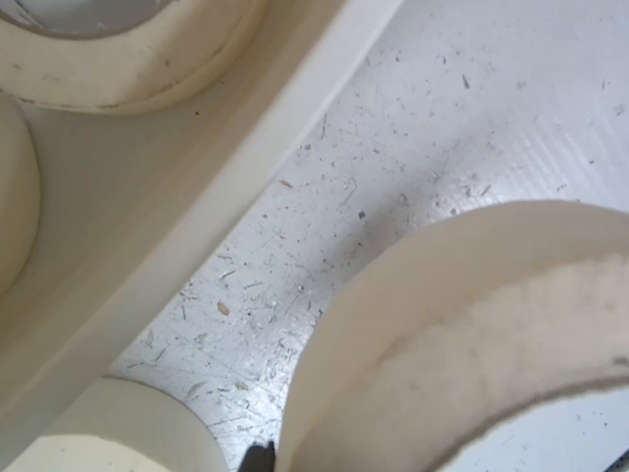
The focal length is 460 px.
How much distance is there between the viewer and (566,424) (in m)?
0.23

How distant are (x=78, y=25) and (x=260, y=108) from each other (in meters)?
0.11

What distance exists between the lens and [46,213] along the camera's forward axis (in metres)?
0.17

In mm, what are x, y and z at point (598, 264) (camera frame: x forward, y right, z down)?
(55, 34, 3)

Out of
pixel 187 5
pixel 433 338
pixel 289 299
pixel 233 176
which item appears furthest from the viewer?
pixel 289 299

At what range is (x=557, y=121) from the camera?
18.9cm

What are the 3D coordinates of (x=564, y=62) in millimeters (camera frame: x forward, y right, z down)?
(183, 104, -67)

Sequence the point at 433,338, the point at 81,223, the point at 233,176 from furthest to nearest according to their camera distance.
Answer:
the point at 81,223
the point at 233,176
the point at 433,338

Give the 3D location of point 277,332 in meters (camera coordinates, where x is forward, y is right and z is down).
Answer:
(0.197, -0.015, 0.037)

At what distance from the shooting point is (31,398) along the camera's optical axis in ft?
0.32

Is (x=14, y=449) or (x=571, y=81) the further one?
(x=571, y=81)

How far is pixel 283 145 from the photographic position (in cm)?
9.0

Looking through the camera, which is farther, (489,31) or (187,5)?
(489,31)

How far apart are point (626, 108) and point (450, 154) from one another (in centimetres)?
8.1

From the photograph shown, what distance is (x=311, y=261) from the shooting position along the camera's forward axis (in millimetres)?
192

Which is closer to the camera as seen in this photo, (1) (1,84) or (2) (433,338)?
(2) (433,338)

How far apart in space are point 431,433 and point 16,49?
0.14 metres

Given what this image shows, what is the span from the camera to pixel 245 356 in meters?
0.20

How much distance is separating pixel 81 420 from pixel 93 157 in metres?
0.09

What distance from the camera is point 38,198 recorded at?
0.17 meters

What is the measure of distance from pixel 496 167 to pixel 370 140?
0.183 feet

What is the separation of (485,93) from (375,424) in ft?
0.51

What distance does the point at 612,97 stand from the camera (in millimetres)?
189
